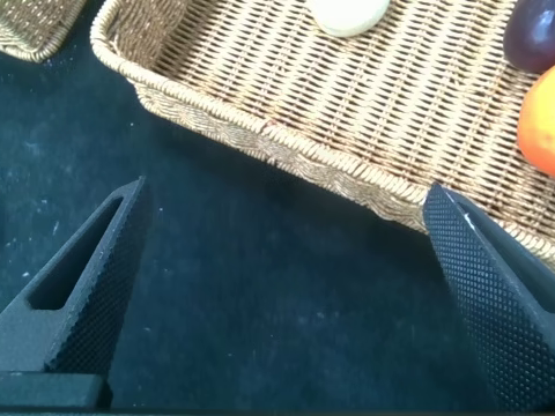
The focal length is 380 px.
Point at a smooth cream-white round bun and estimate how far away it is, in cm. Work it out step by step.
Pixel: (346, 17)
Edges: (315, 18), (379, 18)
Size in pixels = 379 - 315 = 64 px
Actual size: about 4.5 cm
Distance = focal length * actual size / size in pixels = 380 * 4.5 / 64 = 26.7 cm
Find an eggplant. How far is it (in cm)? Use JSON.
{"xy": [552, 27], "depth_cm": 21.1}
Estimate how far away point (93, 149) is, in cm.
29.6
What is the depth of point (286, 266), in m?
0.254
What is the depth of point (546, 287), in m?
0.080
